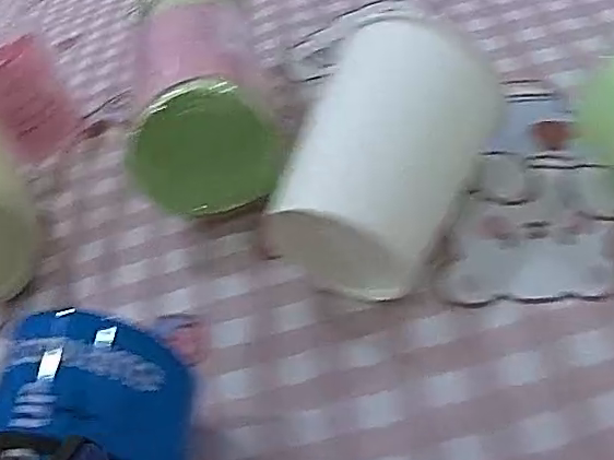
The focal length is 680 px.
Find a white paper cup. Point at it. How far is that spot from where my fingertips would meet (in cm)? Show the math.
Where the fingertips would meet: at (379, 440), depth ≈ 12.9 cm
White paper cup: at (397, 132), depth ≈ 22.3 cm
Forward = object depth - fingertip depth = 22.3 - 12.9 = 9.4 cm
Right of the fingertips ≈ 0.7 cm
Down from the fingertips ≈ -7.7 cm
Distance = √(forward² + right² + down²) = √(9.4² + 0.7² + (-7.7)²) = 12.2 cm
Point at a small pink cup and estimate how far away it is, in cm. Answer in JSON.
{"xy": [14, 87], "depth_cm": 34.2}
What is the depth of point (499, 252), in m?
0.249
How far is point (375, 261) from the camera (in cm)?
22.2
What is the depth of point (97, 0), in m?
0.553
